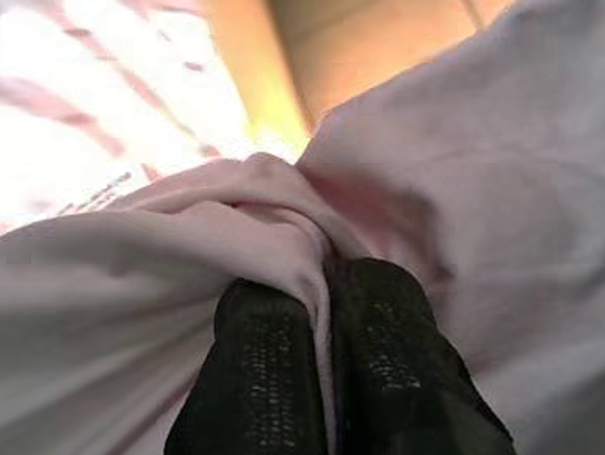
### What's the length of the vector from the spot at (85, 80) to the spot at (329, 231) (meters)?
It's about 0.234 meters.

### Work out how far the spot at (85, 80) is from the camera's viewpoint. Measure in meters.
Somewhere near 0.296 meters.

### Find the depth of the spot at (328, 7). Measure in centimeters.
The depth is 85.7 centimeters.

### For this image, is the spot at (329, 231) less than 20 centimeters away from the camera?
yes

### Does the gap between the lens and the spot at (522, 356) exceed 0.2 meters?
no

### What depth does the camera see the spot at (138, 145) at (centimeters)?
Roughly 31.7 centimeters.

